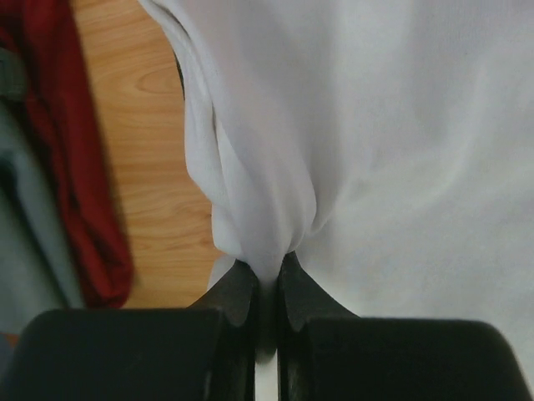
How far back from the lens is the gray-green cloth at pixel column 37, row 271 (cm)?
about 20.1cm

